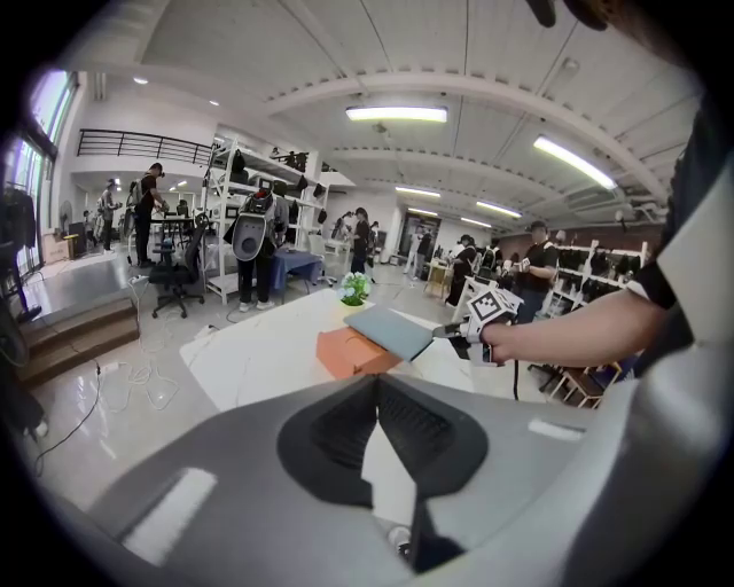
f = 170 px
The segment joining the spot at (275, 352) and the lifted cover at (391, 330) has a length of 309 mm.
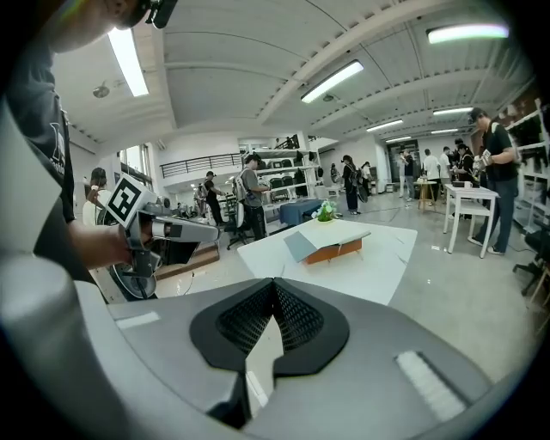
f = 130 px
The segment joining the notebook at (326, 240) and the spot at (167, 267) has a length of 2741 mm.
